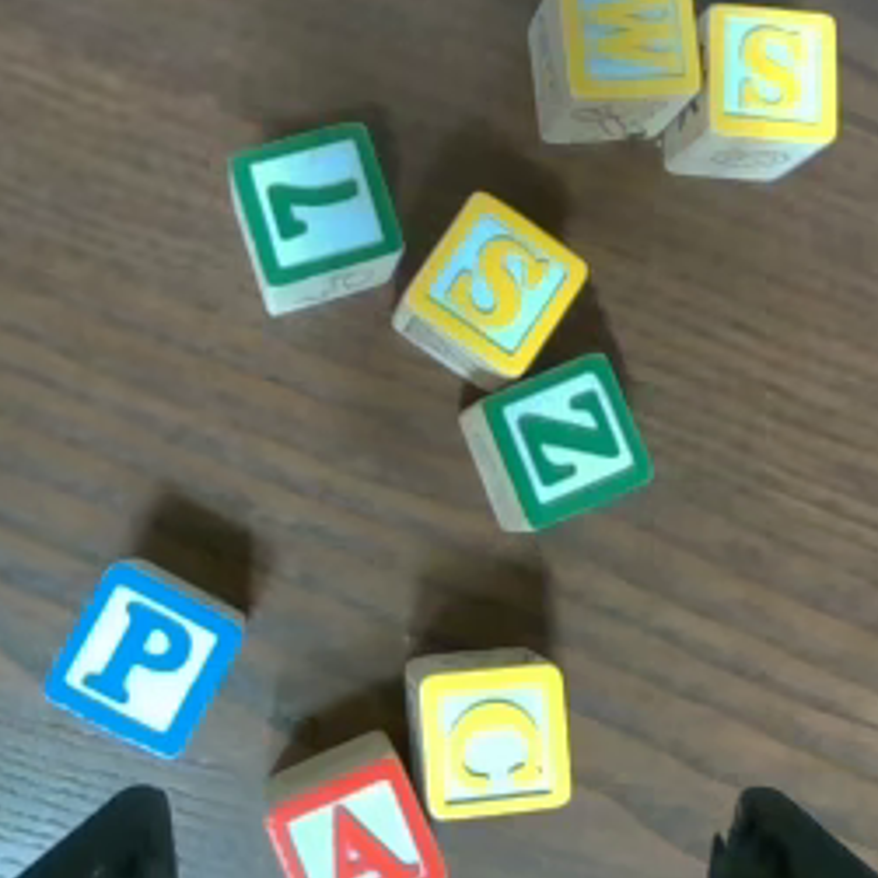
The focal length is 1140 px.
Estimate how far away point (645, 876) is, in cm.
26.6
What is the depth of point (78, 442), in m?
0.26
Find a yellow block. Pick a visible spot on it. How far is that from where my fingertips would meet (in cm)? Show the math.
Where the fingertips would meet: pixel (428, 854), depth ~ 9.5 cm
Yellow block: pixel (487, 736), depth ~ 23.3 cm
Forward = object depth - fingertip depth = 23.3 - 9.5 = 13.8 cm
Right of the fingertips ~ 1.1 cm
Down from the fingertips ~ 2.5 cm
Straight-line distance = sqrt(forward**2 + right**2 + down**2) = sqrt(13.8**2 + 1.1**2 + 2.5**2) = 14.1 cm
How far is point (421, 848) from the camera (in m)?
0.23
